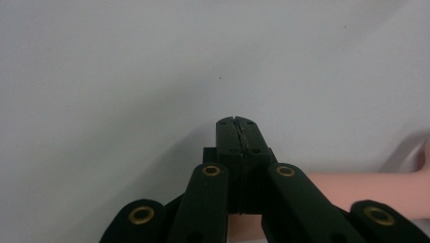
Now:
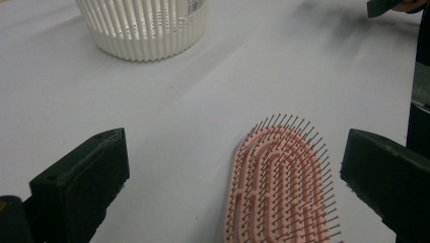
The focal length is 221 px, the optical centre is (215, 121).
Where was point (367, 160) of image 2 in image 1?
on the gripper
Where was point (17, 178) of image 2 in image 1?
[177, 116]
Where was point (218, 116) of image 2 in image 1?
[412, 79]
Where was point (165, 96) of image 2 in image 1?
[338, 38]
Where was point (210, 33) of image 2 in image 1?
out of view
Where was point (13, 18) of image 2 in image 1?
out of view
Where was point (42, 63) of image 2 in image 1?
out of view
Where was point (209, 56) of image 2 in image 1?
out of view
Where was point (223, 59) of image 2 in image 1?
out of view
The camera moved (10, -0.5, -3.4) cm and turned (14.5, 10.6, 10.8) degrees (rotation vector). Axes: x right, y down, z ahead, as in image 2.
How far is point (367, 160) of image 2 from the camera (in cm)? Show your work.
In image 1: it moves with the camera, so can't triangulate
Depth ≈ 7.7 cm
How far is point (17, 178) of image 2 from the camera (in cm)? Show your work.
In image 1: (177, 116)
Lens distortion: small
Corrected for the turn = (177, 116) rotated by (-14.5, -10.6, -10.8) degrees = (136, 186)
Shift in x = 136 - 17 = 119 px
Pixels from centre = 136 - 215 = -79 px
Depth = (focal length · move right - pixels from centre · move ahead) / shift = (221 · 10 - (-79) · (-3.4)) / 119 = (2210 - 268.6) / 119 = 1941.4 / 119 = 16.3 cm
